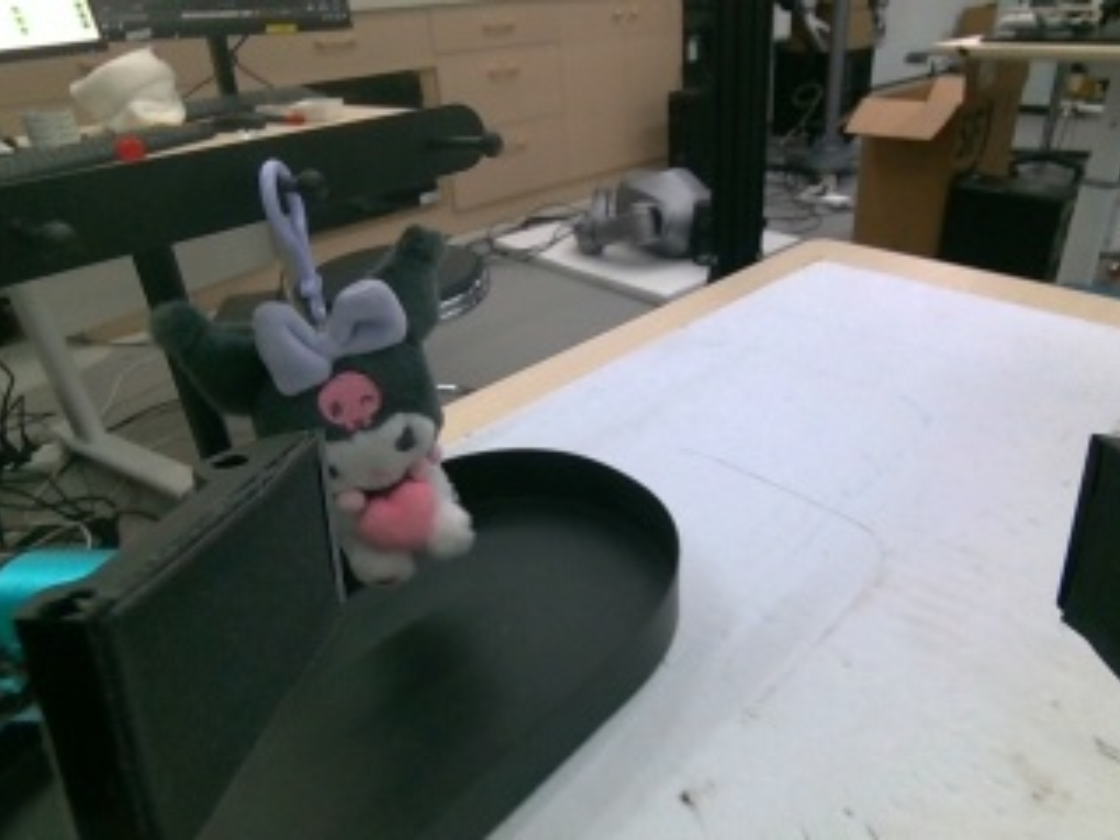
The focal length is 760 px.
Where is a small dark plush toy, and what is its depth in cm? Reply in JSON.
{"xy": [327, 372], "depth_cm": 24.8}
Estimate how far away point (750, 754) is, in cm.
26.3
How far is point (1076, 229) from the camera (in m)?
1.85
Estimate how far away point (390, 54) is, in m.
2.48
